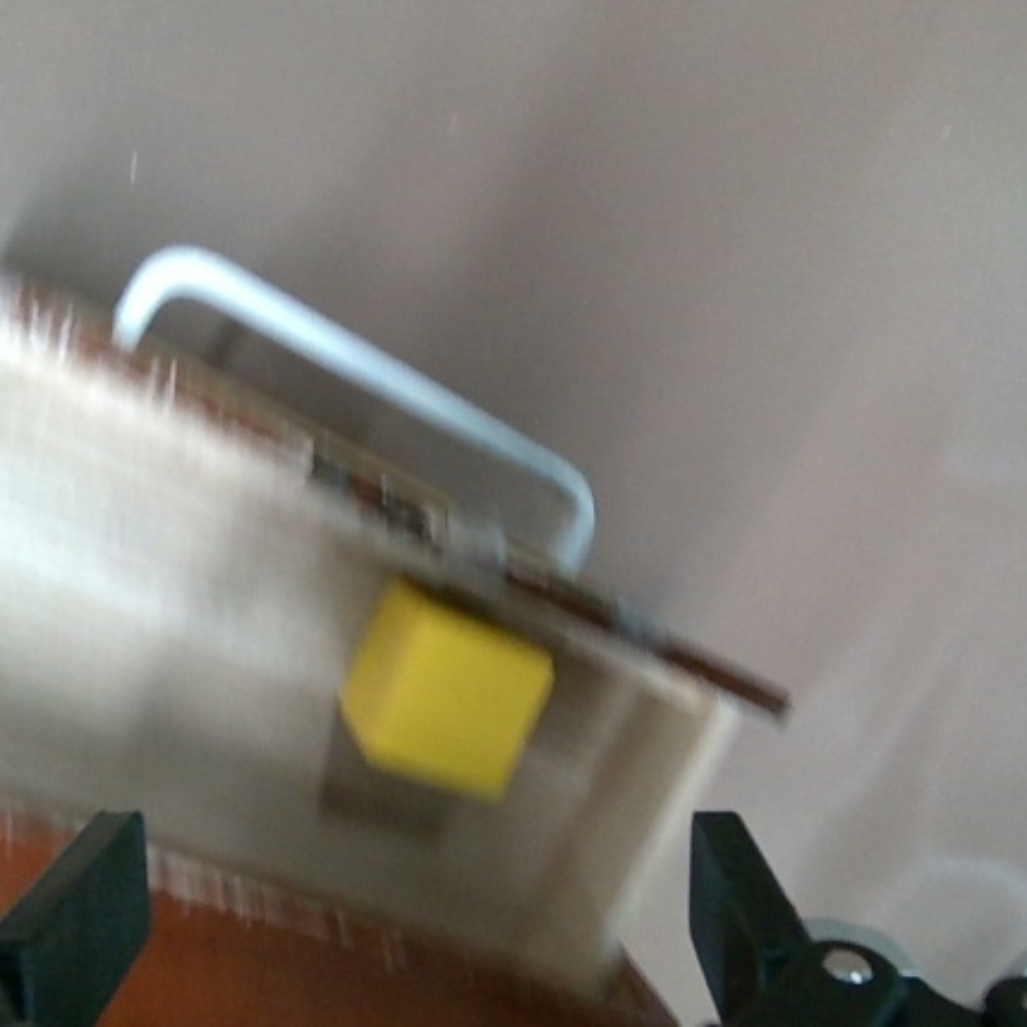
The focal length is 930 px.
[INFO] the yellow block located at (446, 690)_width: 7.2 cm
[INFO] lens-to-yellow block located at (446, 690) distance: 33.6 cm
